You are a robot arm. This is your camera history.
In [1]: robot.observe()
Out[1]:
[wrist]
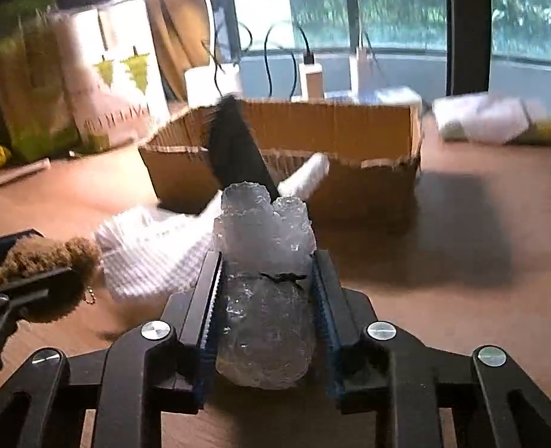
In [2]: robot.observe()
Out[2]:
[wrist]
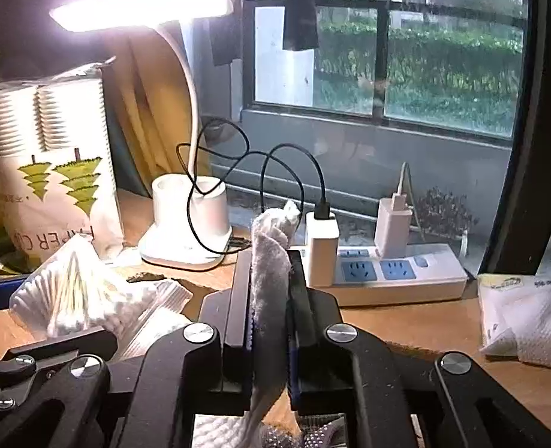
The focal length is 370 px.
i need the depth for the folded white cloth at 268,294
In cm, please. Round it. 10
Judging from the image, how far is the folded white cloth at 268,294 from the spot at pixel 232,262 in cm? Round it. 33
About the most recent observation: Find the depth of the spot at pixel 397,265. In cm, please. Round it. 38
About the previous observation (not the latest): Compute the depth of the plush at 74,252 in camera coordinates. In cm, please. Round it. 17
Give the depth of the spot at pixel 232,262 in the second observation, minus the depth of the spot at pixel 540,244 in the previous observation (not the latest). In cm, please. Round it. 17
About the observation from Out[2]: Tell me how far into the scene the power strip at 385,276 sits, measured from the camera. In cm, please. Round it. 36
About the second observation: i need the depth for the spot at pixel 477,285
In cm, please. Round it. 37
